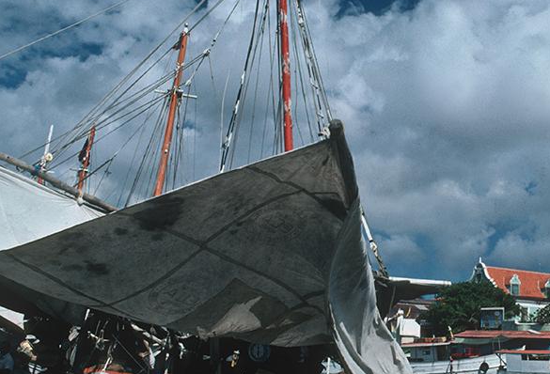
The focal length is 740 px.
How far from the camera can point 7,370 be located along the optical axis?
1614 cm

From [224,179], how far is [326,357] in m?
6.78

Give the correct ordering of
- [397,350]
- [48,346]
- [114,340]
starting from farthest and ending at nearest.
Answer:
[114,340]
[48,346]
[397,350]

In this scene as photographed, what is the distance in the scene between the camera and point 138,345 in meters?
19.4

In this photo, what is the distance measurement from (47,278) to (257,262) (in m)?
1.92

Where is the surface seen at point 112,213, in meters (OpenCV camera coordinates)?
(-1.28, 0.20, 6.22)

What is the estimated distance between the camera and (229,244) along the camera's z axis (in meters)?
6.68

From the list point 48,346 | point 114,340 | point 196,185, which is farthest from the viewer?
point 114,340

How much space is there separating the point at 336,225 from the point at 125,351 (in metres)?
14.8

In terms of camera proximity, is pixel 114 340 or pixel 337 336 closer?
pixel 337 336

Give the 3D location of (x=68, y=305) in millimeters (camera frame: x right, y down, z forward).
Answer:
(-2695, 1556, 10501)

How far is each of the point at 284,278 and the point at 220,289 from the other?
67 cm

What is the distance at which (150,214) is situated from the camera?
6.25 metres

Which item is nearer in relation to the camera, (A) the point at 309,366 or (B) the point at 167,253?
(B) the point at 167,253

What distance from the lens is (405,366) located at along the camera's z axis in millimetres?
7273

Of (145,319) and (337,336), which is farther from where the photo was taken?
(145,319)

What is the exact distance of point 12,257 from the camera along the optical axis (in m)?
6.86

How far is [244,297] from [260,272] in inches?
19.5

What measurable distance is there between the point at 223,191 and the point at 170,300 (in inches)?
71.6

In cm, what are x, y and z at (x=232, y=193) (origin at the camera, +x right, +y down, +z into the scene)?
(-32, 4, 605)

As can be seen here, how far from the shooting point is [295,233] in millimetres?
6459

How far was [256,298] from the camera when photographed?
7308 mm

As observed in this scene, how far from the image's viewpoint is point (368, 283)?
630cm
